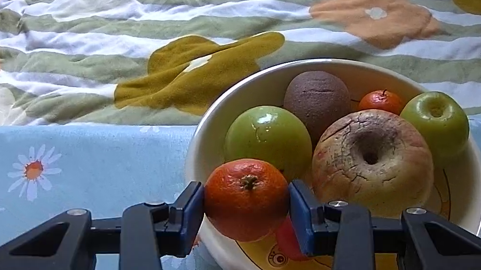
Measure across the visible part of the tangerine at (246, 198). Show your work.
Actual span: about 3.5 cm
Edges: (246, 158), (246, 241)
Span in pixels = 241 - 158 = 83 px
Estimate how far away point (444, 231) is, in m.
0.085
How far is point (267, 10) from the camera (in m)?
0.749
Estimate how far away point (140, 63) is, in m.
0.652
